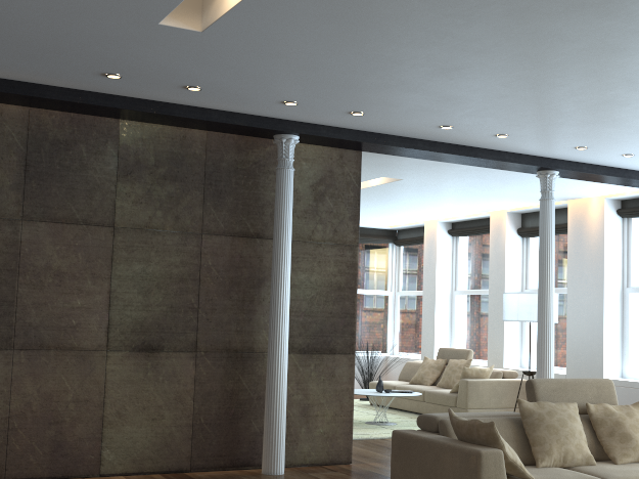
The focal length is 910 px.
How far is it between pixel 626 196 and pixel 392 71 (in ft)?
20.9

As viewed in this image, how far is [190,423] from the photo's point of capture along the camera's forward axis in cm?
766

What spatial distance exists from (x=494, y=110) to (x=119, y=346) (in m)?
3.56

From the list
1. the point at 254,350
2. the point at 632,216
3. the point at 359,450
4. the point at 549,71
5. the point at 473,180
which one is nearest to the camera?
the point at 549,71

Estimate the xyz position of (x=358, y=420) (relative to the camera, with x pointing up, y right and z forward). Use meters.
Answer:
(-2.34, 0.51, 11.77)

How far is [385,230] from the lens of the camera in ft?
55.2

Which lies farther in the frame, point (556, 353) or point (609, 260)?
point (556, 353)

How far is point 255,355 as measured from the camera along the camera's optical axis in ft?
26.1

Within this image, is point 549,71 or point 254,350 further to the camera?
point 254,350

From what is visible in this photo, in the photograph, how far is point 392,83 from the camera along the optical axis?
6420 millimetres

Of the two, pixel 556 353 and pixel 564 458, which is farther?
pixel 556 353

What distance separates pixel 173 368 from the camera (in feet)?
25.0

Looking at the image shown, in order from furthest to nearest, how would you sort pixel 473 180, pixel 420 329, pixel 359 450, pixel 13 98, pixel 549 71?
pixel 420 329 > pixel 473 180 > pixel 359 450 > pixel 13 98 > pixel 549 71

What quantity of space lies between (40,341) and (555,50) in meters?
4.44

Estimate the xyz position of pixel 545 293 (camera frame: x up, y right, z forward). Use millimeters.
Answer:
(-541, 2280, 9086)

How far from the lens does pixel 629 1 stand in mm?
4617

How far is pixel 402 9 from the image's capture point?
4.89m

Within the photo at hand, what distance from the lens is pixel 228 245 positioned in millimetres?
7902

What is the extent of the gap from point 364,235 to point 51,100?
10.1m

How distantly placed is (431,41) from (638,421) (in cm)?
313

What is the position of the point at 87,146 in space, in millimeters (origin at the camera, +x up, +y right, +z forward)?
(751, -1881, 7408)

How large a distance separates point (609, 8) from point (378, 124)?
10.6 ft

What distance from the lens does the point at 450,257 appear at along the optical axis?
601 inches
